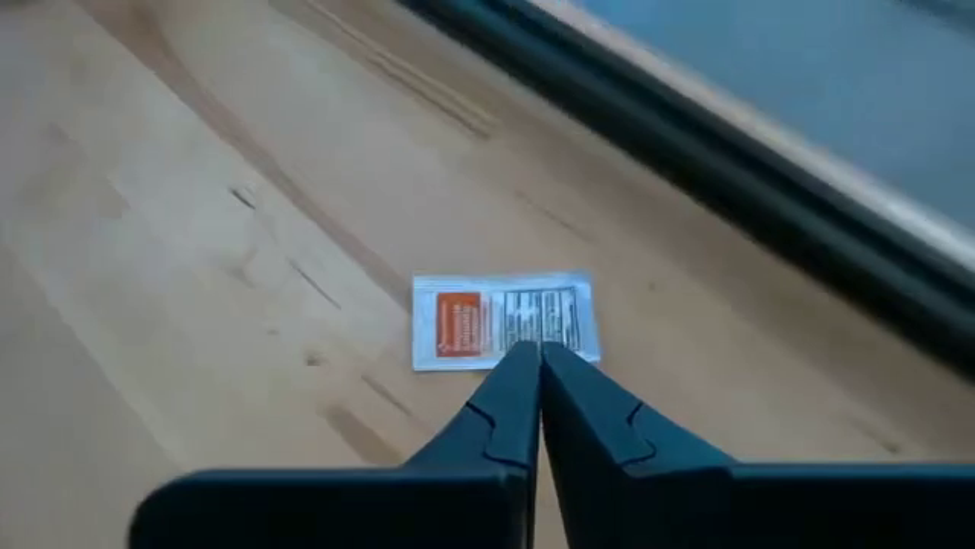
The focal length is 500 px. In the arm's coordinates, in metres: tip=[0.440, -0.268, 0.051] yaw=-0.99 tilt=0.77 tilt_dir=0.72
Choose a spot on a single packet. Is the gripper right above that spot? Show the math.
Single packet: pixel (503, 322)
Spot straight below the gripper: (551, 398)
Gap right in the image ≈ -0.015 m
Gap up in the image ≈ 0.024 m
Image right, in the arm's axes = (cos(yaw), sin(yaw)) = (cos(-0.99), sin(-0.99)) = (0.549, -0.836)
Image up, in the arm's axes = (-sin(yaw), cos(yaw)) = (0.836, 0.549)
Move = gap right * image right + gap up * image up = -0.015 * (0.549, -0.836) + 0.024 * (0.836, 0.549) = (0.012, 0.026) m
Target = tip + move = (0.440, -0.268) + (0.012, 0.026) = (0.452, -0.242) m
Distance to move = sqrt(0.012^2 + 0.026^2) = 0.029 m
Lined up (within 0.02 m)? 0.029 >= 0.02, so no
